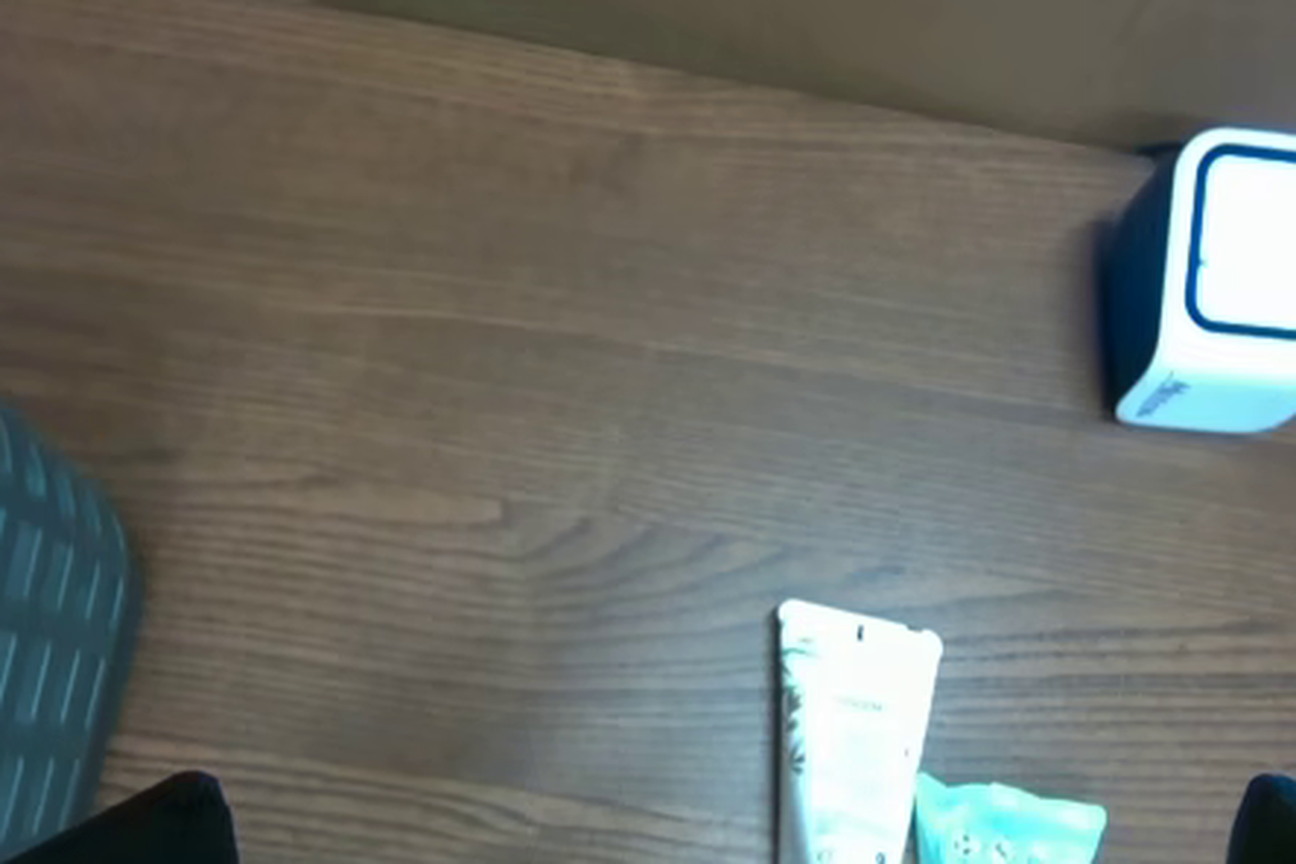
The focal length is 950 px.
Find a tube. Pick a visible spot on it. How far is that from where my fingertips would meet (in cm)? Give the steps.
Where the fingertips would meet: at (708, 828), depth: about 9.5 cm
Tube: at (859, 661), depth: about 41.9 cm
Forward = object depth - fingertip depth = 41.9 - 9.5 = 32.4 cm
Right of the fingertips: about 6.4 cm
Down from the fingertips: about 4.0 cm
Straight-line distance = sqrt(forward^2 + right^2 + down^2) = sqrt(32.4^2 + 6.4^2 + 4.0^2) = 33.3 cm
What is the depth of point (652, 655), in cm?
42.2
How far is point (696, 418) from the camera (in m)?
0.458
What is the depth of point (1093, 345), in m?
0.492
